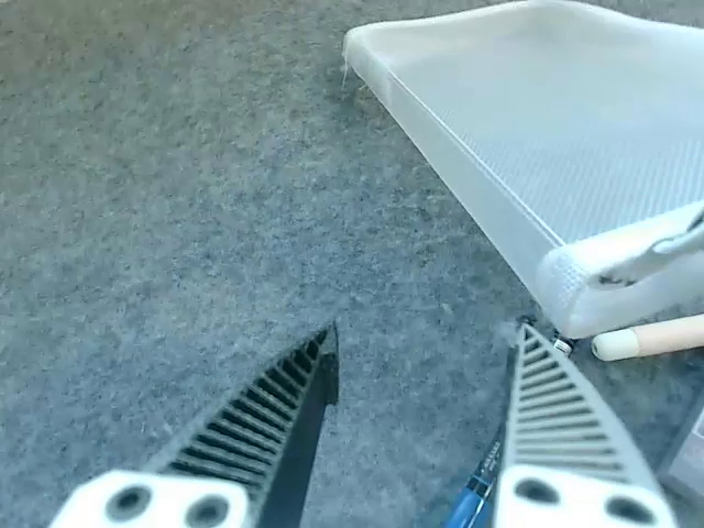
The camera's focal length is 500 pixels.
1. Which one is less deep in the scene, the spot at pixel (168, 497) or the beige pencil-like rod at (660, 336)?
the spot at pixel (168, 497)
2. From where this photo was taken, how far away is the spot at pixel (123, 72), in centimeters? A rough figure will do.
35 centimeters
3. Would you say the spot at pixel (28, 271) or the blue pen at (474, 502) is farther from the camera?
the spot at pixel (28, 271)
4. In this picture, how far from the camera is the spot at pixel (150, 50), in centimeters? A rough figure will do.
35 centimeters
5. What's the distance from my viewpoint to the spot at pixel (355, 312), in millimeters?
237 millimeters
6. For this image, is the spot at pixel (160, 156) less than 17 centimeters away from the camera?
no
